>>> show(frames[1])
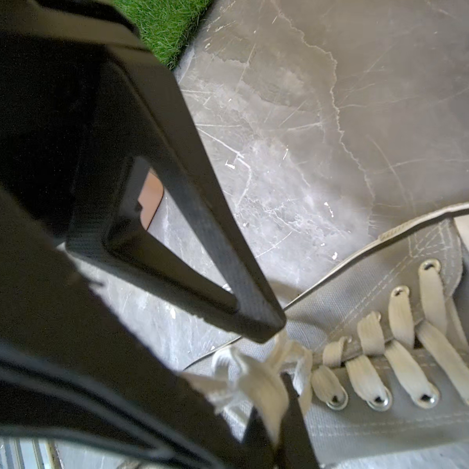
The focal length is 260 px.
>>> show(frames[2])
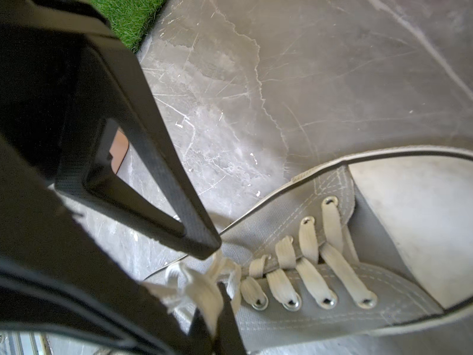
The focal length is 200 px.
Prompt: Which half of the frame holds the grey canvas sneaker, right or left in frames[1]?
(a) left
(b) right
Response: b

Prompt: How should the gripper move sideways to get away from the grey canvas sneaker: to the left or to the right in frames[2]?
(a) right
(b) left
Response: b

